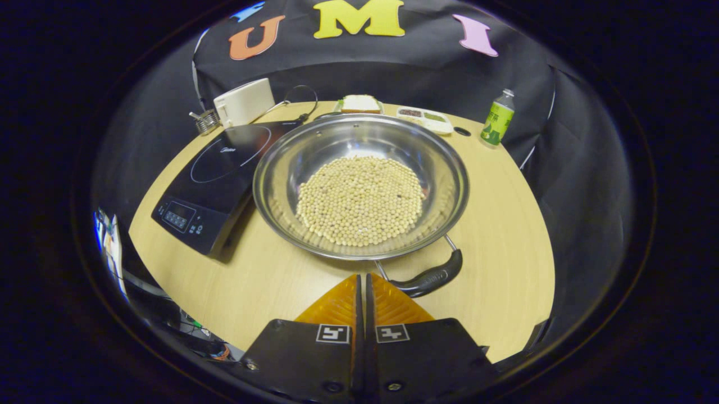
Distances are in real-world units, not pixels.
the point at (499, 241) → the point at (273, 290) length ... 13.2 inches.
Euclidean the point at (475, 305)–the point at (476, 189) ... 9.1 inches.
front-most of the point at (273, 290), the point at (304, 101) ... The point at (273, 290).
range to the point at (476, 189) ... 11.5 inches.
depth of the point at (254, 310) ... 6.4 inches.
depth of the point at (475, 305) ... 6.4 inches.
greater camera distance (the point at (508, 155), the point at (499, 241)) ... The point at (508, 155).
